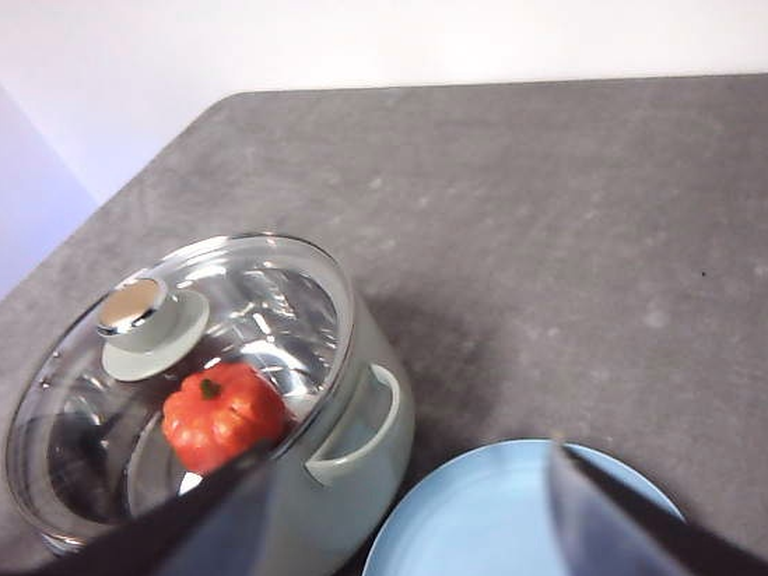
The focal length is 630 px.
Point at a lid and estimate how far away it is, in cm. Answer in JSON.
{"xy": [258, 299], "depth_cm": 47.8}
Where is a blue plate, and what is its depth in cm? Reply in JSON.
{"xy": [463, 555], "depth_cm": 39.9}
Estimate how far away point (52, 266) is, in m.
0.823
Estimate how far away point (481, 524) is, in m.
0.408
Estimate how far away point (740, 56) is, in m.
0.626
